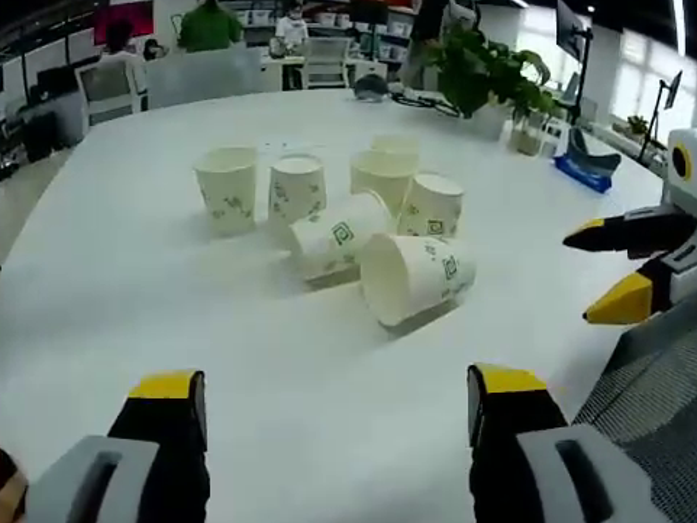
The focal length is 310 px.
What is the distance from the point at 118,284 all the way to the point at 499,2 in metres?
7.257

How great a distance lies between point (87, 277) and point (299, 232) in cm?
25.1

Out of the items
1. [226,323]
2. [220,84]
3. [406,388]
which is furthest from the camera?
[220,84]

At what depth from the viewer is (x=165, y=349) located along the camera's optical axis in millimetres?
211

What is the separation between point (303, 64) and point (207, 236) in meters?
2.978

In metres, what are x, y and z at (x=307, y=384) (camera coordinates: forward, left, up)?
(0.211, 0.029, -0.091)

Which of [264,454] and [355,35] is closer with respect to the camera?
[264,454]

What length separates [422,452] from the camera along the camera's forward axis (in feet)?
0.573

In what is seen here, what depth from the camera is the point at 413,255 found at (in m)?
0.227

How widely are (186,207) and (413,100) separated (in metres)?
0.955

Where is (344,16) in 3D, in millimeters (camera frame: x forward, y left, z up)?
(4271, 21, 4425)

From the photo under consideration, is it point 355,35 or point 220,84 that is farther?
point 355,35

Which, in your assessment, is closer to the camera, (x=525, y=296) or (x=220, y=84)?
(x=525, y=296)

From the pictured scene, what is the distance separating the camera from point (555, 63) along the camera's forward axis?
3813mm

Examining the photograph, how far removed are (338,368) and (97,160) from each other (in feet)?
2.209

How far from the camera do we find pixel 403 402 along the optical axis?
205 millimetres

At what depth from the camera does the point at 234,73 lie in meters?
0.920

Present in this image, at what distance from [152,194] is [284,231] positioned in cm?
24.8

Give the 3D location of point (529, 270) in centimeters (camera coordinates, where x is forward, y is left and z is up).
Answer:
(32.9, -22.2, -1.6)

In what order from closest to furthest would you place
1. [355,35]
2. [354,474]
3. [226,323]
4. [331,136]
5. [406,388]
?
[354,474] → [406,388] → [226,323] → [331,136] → [355,35]

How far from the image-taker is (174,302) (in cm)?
25.0

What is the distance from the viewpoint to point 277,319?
0.253 metres

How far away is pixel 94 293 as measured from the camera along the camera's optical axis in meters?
0.235
